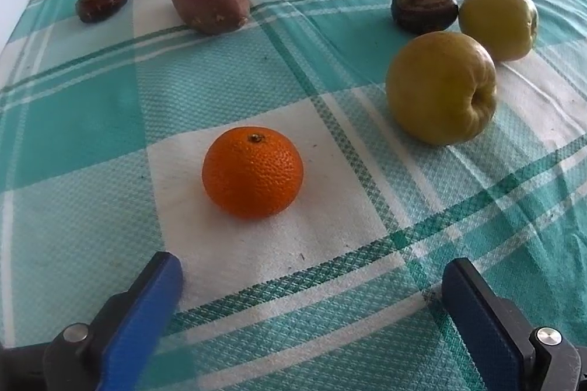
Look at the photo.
Sweeping a vertical line from the image's left edge toward its right, would it reach the sweet potato before the dark mushroom?
1: yes
2: no
1: yes
If the sweet potato were shoved sideways into the dark mushroom, which side of the sweet potato would take the hit, right or left, as the camera sees it?
1: left
2: right
2: right
Suppose a person claims the dark mushroom is closer to the lens than the mandarin @ <253, 171>. Is that person right or wrong?
1: wrong
2: right
1: wrong
If you moved straight from the lens to each object at the same pace, which trip, to the mandarin @ <253, 171> or the dark mushroom, would be quicker?
1: the dark mushroom
2: the mandarin
2: the mandarin
In standard image coordinates, where y grows downward, which of the mandarin @ <253, 171> or the sweet potato has the smaller y value?
1: the mandarin
2: the sweet potato
2: the sweet potato
